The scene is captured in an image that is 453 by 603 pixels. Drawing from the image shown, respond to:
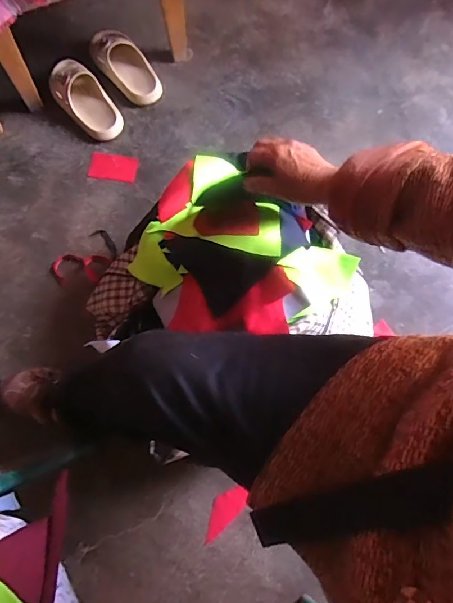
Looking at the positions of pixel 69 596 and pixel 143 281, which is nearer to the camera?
pixel 69 596

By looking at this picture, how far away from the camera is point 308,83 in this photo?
96.5 centimetres

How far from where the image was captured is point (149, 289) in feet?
2.17

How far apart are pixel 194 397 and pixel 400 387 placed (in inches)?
6.93

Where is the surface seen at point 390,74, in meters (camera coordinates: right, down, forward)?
(0.367, -0.508, 0.962)

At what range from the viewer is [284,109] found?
953 mm

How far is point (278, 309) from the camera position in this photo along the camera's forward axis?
1.932 feet

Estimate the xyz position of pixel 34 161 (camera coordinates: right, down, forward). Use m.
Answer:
(-0.412, -0.299, 0.920)

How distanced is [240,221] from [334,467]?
0.39m

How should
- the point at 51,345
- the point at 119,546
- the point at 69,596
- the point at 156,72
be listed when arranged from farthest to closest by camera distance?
1. the point at 156,72
2. the point at 51,345
3. the point at 119,546
4. the point at 69,596

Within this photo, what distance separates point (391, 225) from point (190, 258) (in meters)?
0.29

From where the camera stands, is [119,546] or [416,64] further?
[416,64]

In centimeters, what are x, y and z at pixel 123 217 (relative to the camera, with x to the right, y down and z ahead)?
(-21.3, -17.4, 89.2)

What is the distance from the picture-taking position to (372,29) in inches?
39.62

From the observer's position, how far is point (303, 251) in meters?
0.60

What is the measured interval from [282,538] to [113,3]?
3.802 ft

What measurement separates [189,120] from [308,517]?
84.6cm

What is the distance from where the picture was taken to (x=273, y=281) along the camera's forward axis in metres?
0.59

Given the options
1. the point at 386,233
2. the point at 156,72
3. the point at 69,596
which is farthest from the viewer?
the point at 156,72

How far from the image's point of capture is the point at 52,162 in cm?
92.1

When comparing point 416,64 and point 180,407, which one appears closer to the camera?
point 180,407

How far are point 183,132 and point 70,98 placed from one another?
24.7cm

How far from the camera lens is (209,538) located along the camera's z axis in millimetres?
700
